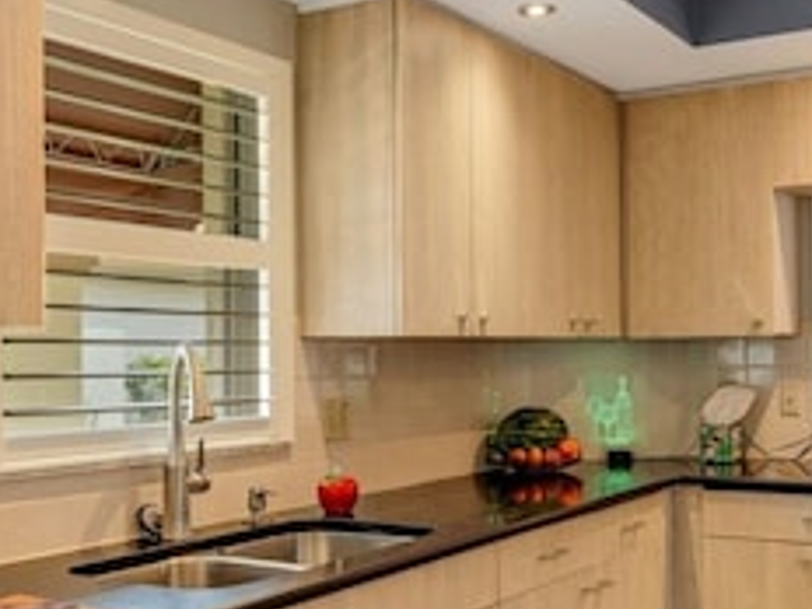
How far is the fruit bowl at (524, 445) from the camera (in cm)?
373.8
